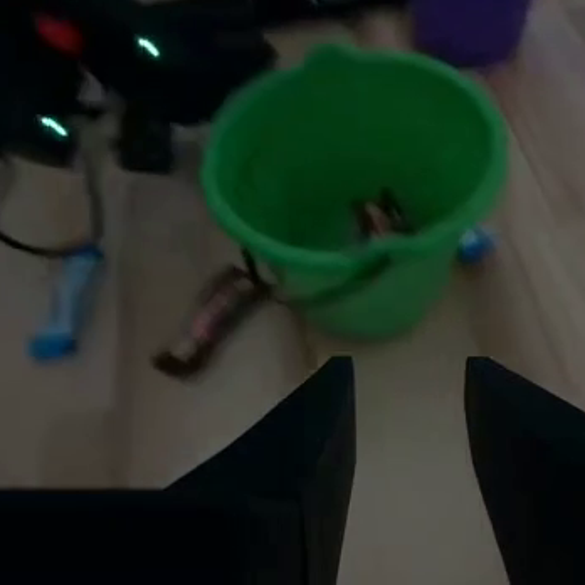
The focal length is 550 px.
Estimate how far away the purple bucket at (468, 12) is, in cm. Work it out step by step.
Actual span ≈ 10.2 cm
Edge pixels: (414, 23), (523, 23)
Span in pixels = 523 − 414 = 109 px
Depth = focal length × actual span / span in pixels = 550 × 10.2 / 109 = 51.5 cm
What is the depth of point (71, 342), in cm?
39.2
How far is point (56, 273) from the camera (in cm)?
43.7
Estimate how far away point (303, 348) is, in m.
0.38
